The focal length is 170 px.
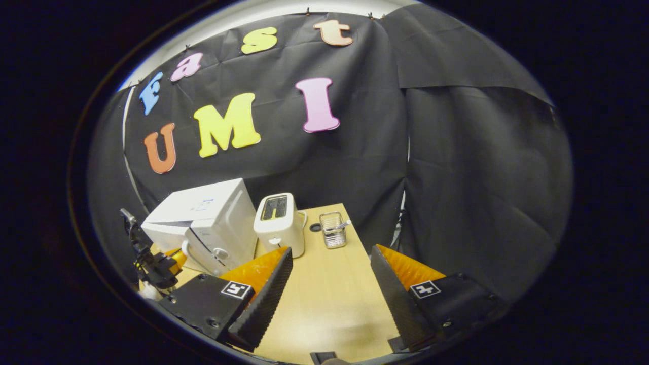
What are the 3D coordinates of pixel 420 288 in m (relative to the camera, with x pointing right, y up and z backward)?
(0.054, -0.065, -0.062)

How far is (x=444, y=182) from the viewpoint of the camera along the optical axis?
23.96 inches

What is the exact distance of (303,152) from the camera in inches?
29.44

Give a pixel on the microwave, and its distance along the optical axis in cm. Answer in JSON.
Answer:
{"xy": [202, 218], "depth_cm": 32.6}

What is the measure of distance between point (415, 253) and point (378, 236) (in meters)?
0.330

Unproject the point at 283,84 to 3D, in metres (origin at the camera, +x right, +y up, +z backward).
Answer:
(-0.206, 0.558, -0.610)

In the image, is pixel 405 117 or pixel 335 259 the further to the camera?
pixel 405 117

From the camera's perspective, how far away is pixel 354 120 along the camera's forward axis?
0.726 metres

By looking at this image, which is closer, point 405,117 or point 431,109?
point 431,109

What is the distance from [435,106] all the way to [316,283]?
0.900 meters

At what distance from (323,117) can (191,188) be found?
0.700m

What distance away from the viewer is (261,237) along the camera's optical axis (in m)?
0.431

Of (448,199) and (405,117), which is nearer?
(448,199)

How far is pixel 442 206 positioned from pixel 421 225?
9.88 inches

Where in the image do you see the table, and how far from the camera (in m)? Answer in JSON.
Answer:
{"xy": [324, 304], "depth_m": 0.320}

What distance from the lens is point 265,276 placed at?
0.297ft

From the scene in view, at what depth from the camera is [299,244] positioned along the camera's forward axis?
48.7 centimetres

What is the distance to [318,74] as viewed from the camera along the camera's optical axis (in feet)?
1.969

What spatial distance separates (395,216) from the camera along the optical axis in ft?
3.481
